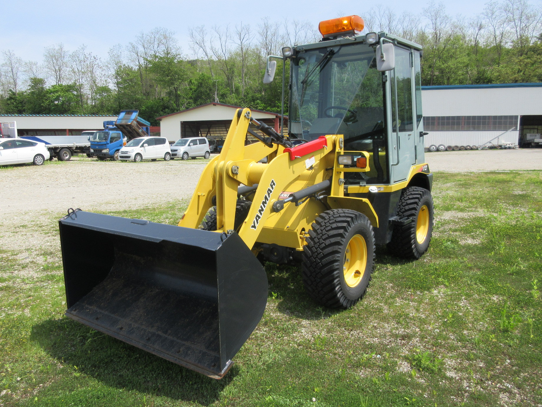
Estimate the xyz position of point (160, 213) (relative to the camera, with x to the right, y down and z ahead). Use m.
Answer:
(-2.42, 0.22, 9.05)

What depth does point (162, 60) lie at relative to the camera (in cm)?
5924

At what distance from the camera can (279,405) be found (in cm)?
288

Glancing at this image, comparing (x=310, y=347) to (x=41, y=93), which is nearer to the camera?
(x=310, y=347)

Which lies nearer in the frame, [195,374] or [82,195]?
[195,374]

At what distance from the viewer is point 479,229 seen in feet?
24.4

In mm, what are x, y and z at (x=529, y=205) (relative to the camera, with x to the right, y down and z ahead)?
(5850, 52, 9522)

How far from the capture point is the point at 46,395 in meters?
2.96

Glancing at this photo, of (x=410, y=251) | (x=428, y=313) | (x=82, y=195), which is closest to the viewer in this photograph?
(x=428, y=313)

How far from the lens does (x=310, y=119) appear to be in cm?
530

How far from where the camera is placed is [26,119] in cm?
3971

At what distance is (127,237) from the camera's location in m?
3.23

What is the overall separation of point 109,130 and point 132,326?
1094 inches

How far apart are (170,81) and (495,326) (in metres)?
60.1

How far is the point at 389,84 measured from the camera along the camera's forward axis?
4909mm

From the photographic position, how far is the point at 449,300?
457 cm

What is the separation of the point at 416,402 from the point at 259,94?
179ft

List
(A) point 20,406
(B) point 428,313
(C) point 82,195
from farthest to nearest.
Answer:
(C) point 82,195, (B) point 428,313, (A) point 20,406

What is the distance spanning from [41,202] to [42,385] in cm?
908

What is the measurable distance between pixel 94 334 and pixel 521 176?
15929 millimetres

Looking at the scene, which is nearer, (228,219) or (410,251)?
(228,219)

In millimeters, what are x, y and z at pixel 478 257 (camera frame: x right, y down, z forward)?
(2946, 767, 5959)

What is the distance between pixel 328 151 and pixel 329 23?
5.23 feet
